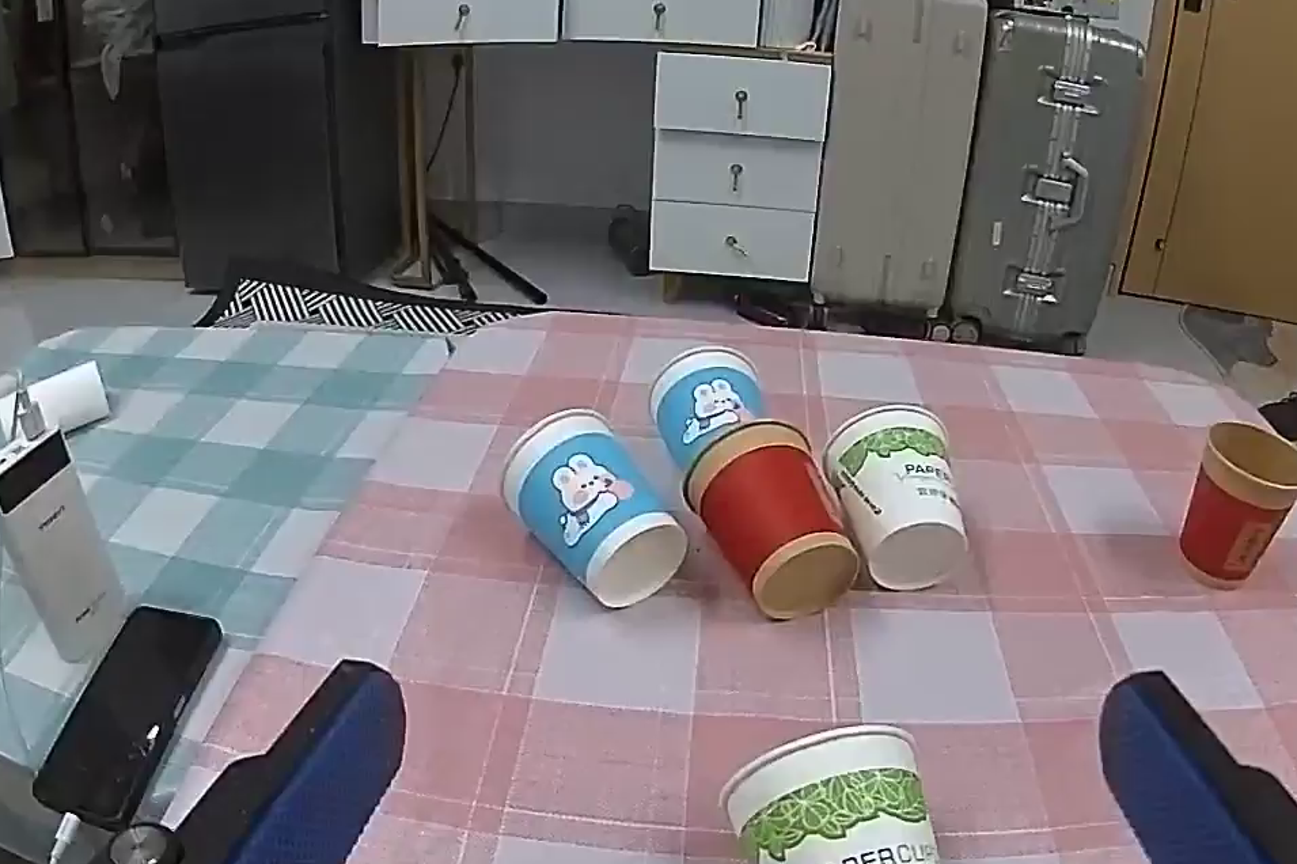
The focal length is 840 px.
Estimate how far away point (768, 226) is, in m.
1.869
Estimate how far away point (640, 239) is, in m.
2.235
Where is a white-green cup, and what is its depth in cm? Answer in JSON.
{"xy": [827, 811], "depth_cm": 25.9}
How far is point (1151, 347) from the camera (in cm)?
222.2
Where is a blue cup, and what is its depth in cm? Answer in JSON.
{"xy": [571, 480], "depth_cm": 41.8}
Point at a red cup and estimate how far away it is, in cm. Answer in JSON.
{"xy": [1250, 480], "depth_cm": 42.4}
